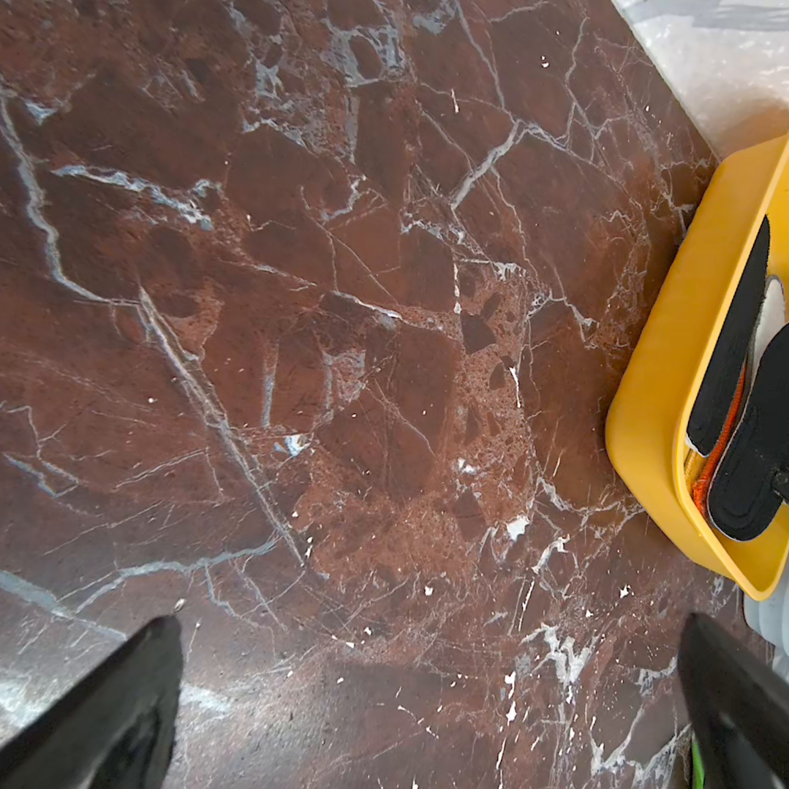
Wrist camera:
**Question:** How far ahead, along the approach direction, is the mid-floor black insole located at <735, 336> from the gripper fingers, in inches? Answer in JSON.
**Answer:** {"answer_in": 13.1}

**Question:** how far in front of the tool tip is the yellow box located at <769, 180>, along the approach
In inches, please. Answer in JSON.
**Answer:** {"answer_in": 13.6}

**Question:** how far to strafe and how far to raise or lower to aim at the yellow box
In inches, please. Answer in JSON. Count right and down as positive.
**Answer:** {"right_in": 10.4, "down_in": -1.3}

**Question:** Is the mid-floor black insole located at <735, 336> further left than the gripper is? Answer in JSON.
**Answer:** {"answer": false}

